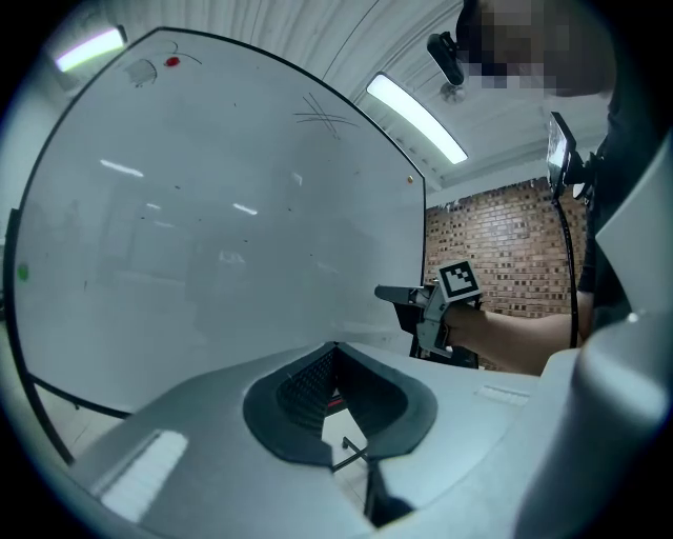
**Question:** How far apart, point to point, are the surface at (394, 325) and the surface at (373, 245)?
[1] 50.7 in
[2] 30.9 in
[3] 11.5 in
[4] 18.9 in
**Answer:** 3

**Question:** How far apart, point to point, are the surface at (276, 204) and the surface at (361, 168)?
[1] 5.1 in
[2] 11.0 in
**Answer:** 2

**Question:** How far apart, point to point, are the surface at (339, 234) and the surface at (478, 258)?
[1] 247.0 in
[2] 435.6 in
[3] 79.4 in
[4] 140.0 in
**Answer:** 3

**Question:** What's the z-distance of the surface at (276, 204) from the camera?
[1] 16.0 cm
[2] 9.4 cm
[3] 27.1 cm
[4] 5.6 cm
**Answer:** 3

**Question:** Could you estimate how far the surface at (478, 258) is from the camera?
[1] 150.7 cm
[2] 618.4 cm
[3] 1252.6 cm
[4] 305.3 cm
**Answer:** 1

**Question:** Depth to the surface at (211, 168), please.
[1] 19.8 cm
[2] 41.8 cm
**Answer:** 1

